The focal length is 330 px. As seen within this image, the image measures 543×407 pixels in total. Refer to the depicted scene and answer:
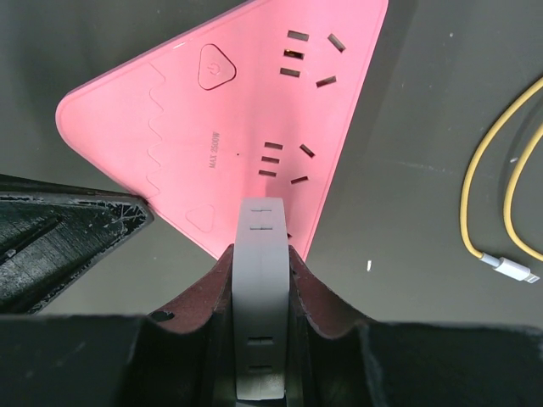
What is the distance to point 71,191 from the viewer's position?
13.3 cm

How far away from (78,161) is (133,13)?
9.1 cm

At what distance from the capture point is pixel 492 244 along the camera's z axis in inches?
6.98

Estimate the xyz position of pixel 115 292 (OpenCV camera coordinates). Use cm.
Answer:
(-11.4, 6.3, 24.1)

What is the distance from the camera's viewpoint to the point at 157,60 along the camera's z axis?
0.12 metres

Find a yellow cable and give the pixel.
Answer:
[464, 203]

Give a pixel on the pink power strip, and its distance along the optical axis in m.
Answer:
(221, 127), 0.133 m

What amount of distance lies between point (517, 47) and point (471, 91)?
0.02 m

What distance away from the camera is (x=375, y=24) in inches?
4.60

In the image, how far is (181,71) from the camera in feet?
0.40

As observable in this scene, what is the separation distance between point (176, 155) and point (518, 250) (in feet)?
0.60

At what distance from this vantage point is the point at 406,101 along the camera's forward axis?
153 mm

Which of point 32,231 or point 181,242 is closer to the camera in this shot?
point 32,231

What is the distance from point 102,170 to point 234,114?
0.206ft

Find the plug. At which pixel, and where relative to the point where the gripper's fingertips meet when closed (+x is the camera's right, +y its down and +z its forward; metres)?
(261, 288), offset (0.001, 0.003, -0.054)

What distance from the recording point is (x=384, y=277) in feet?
0.65

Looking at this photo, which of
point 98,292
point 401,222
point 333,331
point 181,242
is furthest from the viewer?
point 98,292

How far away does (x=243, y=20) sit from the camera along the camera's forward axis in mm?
115

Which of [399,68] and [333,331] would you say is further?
[399,68]

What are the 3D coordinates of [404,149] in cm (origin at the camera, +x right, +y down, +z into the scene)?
(6.5, -2.8, 16.3)
